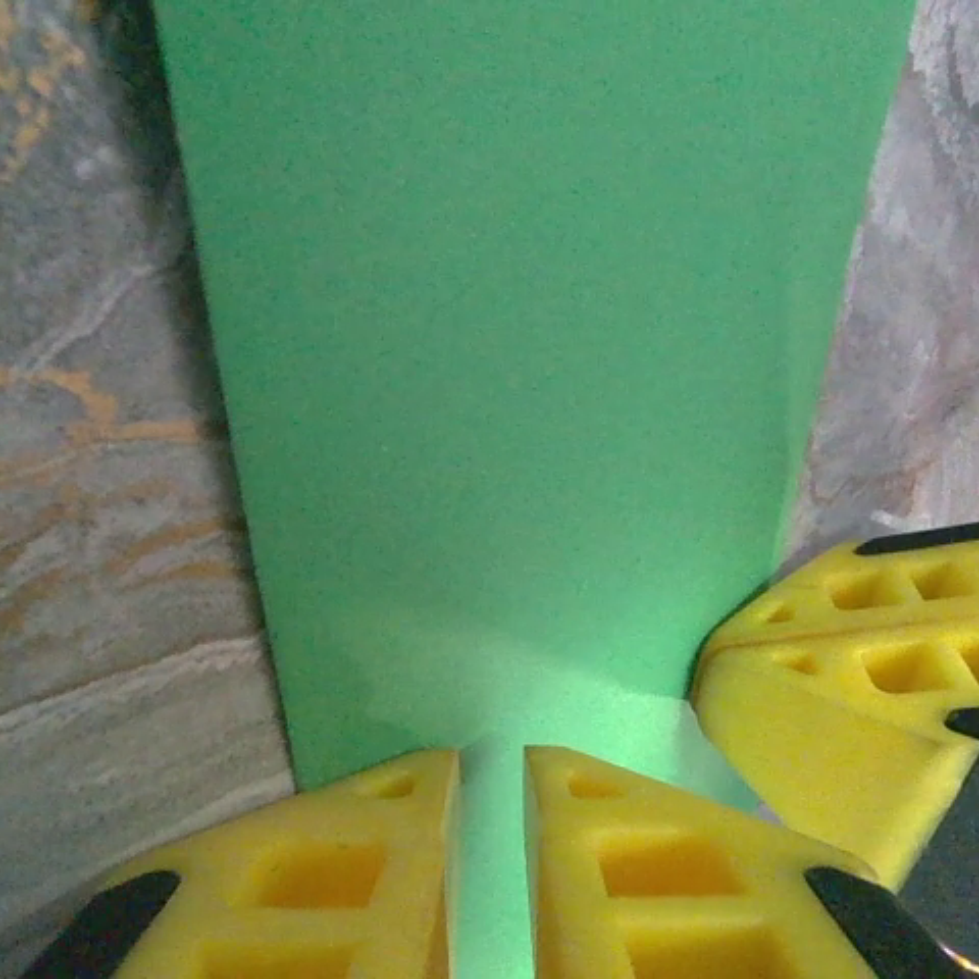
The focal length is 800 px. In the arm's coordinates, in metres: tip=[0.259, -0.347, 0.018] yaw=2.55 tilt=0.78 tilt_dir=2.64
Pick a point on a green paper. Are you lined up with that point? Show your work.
Green paper: pixel (527, 245)
Spot straight below the gripper: (461, 773)
Offset right in the image ≈ 0.008 m
Offset up in the image ≈ 0.060 m
Image right, in the arm's axes = (cos(yaw), sin(yaw)) = (cos(2.55), sin(2.55)) = (-0.830, 0.558)
Image up, in the arm's axes = (-sin(yaw), cos(yaw)) = (-0.558, -0.830)
Move = offset right × image right + offset up × image up = 0.008 × (-0.830, 0.558) + 0.060 × (-0.558, -0.830) = (-0.040, -0.045) m
New position = tip + move = (0.259, -0.347) + (-0.040, -0.045) = (0.219, -0.392) m
Length of the move = √((-0.040)² + (-0.045)²) = 0.060 m
Lined up (within 0.02 m)? 0.060 ≥ 0.02, so no
